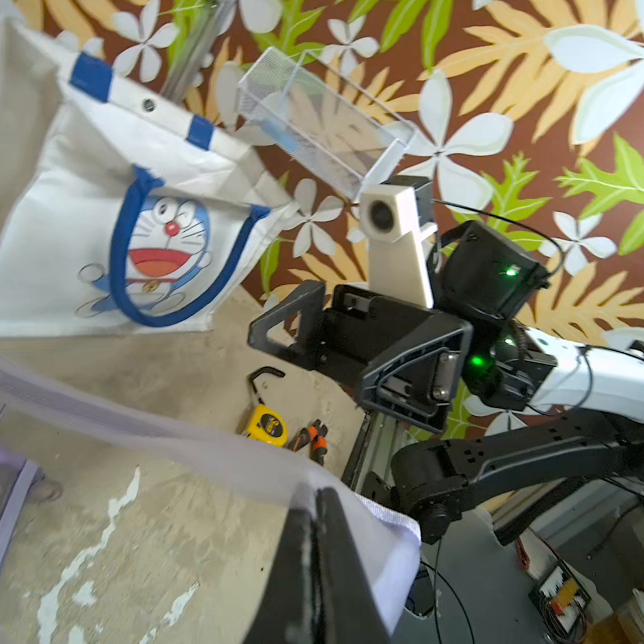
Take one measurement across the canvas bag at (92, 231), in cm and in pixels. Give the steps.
Physical span ≈ 28.4 cm
Edge pixels: (46, 335), (155, 94)
Apparent span = √((155 - 46)² + (335 - 94)²) = 265 px
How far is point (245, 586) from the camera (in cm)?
37.0
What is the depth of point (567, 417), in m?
0.478
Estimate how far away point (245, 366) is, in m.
0.604
